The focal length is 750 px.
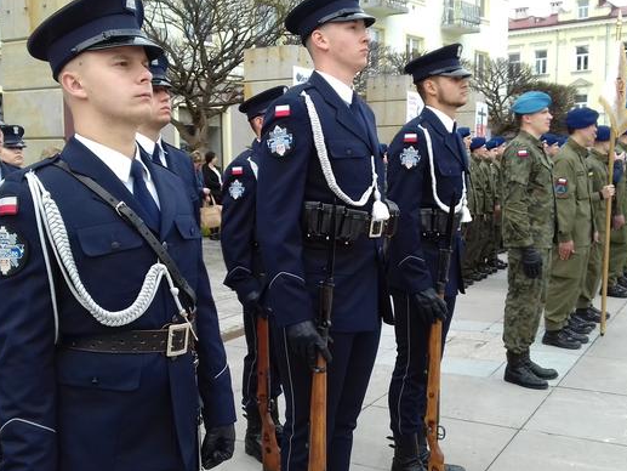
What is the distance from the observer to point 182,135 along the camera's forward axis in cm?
1476

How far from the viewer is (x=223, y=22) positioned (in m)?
13.9

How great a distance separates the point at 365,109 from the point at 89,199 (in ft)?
5.24

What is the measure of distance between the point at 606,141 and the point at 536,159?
3558 millimetres

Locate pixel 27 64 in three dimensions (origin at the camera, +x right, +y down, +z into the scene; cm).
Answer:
(-317, -188, 832)

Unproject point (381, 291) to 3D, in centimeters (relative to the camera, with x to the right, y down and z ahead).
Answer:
(29, 24, 325)

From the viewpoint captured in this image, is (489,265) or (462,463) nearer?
(462,463)

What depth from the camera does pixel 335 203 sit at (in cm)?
300

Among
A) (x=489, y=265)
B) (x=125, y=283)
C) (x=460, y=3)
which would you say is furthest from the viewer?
(x=460, y=3)

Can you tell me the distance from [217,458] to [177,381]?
14.8 inches

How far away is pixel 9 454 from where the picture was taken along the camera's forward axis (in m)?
1.82

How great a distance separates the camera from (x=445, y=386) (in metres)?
5.64

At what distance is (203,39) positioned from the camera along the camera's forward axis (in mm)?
13522

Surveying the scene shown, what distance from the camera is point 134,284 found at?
196cm

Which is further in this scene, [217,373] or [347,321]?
[347,321]

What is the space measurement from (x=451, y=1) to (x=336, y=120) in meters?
32.0

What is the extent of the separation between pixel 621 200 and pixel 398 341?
248 inches

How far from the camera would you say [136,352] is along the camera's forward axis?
1.97 m

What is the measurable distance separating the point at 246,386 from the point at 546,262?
9.01ft

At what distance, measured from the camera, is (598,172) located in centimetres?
757

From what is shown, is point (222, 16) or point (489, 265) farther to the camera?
point (222, 16)

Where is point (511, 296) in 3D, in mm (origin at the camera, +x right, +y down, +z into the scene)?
(1522, 472, 5767)

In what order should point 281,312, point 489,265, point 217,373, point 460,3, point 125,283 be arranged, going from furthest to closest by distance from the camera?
point 460,3 → point 489,265 → point 281,312 → point 217,373 → point 125,283
